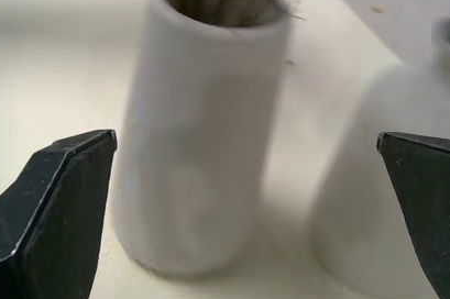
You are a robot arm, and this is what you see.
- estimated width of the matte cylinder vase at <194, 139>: 0.065 m
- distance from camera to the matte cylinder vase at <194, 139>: 0.176 m
